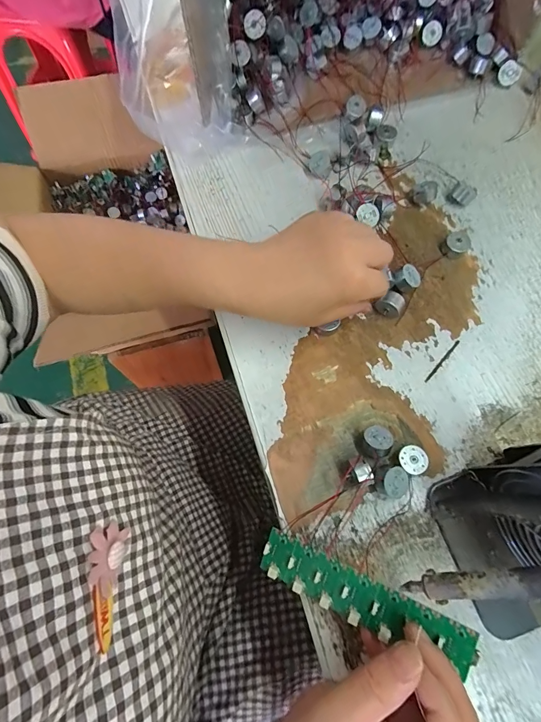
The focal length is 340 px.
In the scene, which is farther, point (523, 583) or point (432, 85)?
point (432, 85)

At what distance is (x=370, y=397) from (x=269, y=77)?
1.235 feet

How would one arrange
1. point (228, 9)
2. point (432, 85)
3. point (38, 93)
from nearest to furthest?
point (228, 9)
point (432, 85)
point (38, 93)

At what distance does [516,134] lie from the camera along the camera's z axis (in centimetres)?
40.0

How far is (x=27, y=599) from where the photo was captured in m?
0.166

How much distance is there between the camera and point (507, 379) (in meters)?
0.306

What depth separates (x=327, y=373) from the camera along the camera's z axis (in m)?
0.310

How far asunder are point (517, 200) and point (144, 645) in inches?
20.10

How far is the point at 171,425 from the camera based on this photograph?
1.573ft

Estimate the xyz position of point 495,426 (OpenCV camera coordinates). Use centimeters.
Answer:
(19.2, 5.6, 29.4)

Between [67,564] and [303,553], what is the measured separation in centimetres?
14.5

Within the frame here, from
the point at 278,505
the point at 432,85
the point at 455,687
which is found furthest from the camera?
the point at 432,85

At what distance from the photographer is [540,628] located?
9.76 inches

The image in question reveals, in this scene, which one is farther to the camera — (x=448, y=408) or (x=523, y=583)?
(x=448, y=408)

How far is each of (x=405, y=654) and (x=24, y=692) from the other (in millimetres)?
184

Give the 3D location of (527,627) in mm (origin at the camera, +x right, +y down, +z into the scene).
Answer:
(186, 193, 249)

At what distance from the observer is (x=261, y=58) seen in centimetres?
39.0

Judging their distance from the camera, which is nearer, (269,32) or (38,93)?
(269,32)

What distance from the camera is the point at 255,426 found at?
0.970ft

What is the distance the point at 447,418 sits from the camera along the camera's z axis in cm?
29.6

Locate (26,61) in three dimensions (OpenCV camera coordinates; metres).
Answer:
(-1.035, -1.270, 1.458)

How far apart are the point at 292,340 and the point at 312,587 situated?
19.4 centimetres

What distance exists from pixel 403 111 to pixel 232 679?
0.649 m
